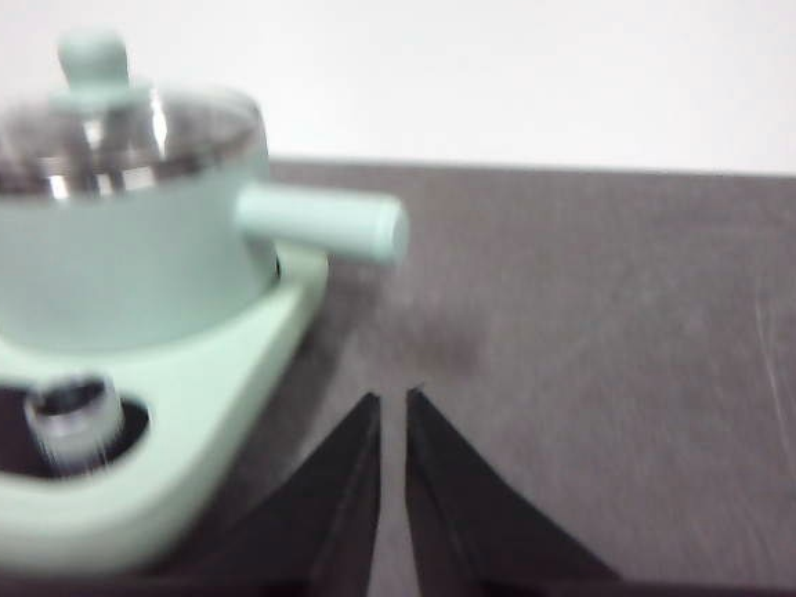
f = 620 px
**Question:** If the lid near x=105, y=134 is the target, which direction of camera turn would worsen the aim, right or left? Answer in JSON.
**Answer:** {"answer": "right"}

**Question:** If the right half of the photo were blacked out, could you still see the steamer near x=111, y=259? Answer in JSON.
**Answer:** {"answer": "yes"}

